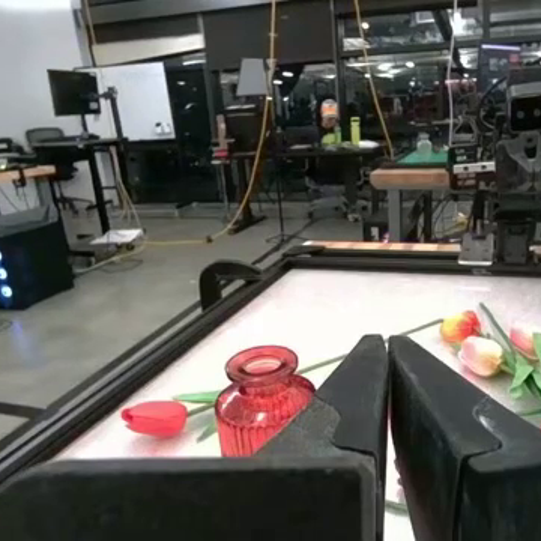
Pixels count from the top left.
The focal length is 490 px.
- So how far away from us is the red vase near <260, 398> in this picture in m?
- 0.22 meters.
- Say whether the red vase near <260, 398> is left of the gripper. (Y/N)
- Y.
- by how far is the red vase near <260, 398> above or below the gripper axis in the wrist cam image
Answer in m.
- Down: 0.07 meters.
